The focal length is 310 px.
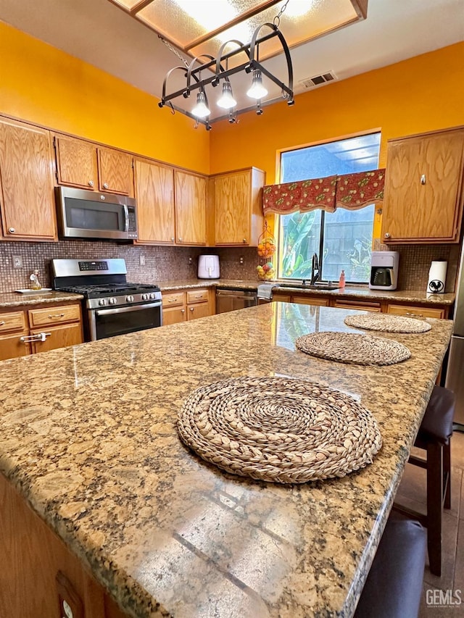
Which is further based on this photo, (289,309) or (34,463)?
(289,309)

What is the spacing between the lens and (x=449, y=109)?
284 centimetres

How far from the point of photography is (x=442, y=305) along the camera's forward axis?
2.49 metres

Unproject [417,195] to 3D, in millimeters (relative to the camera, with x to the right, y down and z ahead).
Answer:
(1621, -986, 2738)

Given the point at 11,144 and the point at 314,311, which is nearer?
the point at 314,311

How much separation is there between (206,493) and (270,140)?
169 inches

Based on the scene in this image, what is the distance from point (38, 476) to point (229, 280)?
4.04m

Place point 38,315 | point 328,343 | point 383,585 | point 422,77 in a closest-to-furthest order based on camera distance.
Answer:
point 383,585 → point 328,343 → point 38,315 → point 422,77

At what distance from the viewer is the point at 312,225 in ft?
12.7

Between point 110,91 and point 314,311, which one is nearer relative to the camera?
point 314,311

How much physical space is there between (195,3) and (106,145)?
1.64m

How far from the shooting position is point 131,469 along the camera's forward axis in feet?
1.59

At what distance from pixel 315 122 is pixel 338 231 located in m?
1.28

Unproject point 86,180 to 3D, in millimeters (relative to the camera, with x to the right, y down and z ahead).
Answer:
(-1357, -1198, 2932)

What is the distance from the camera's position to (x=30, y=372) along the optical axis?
0.90m

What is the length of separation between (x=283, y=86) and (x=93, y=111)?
2.27 metres

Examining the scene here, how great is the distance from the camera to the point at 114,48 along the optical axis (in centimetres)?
280

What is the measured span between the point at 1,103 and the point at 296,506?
3.52 m

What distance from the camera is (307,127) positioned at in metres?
3.67

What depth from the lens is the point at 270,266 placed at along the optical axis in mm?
4008

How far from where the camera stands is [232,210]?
4078 mm

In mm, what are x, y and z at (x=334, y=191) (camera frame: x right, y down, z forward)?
(1142, -1307, 3496)

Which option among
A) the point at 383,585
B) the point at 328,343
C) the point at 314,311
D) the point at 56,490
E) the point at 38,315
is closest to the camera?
the point at 56,490
